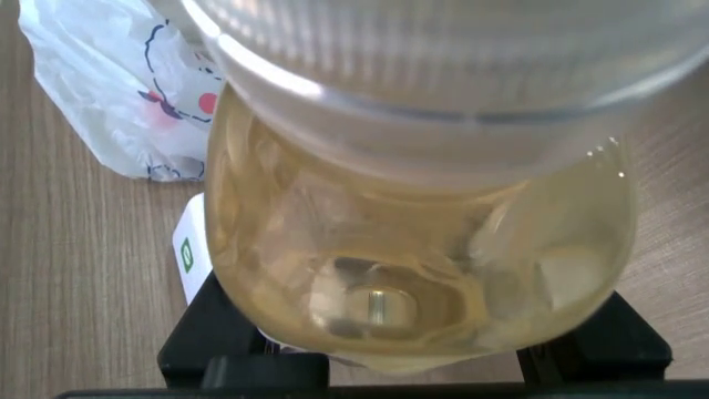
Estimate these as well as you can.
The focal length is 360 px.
**Question:** Tell me if the spot at pixel (59,130) is nearer to the camera than 0.2 m. Write 1 for yes and 0 for no.
**Answer:** 0

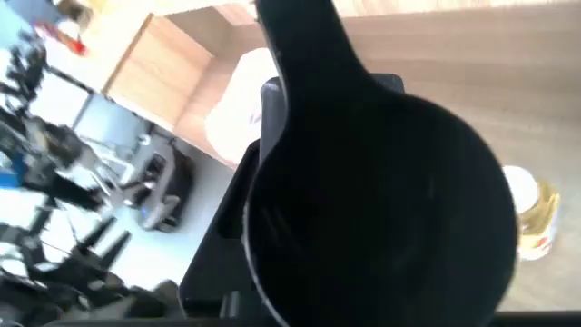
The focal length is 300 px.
**Question:** Tell me if the spot at pixel (221,46) is nearer to the camera than 2 m. Write 1 for yes and 0 for no.
**Answer:** 1

